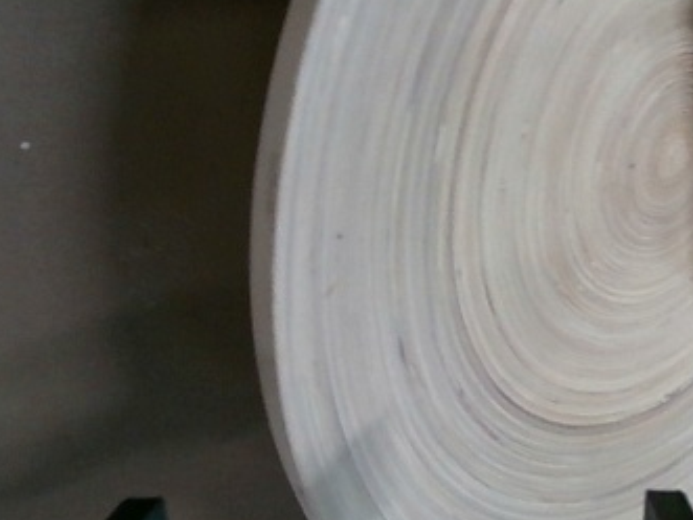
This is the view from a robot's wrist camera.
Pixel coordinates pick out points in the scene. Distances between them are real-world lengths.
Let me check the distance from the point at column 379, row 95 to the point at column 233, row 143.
3.8 cm

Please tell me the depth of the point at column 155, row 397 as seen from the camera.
18.8 cm

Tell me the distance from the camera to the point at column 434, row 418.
20.2 cm

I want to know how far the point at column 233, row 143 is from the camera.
17.6 cm

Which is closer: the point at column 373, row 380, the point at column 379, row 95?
The point at column 379, row 95

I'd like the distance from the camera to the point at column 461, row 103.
17.8 cm

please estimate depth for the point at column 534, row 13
18.3 cm

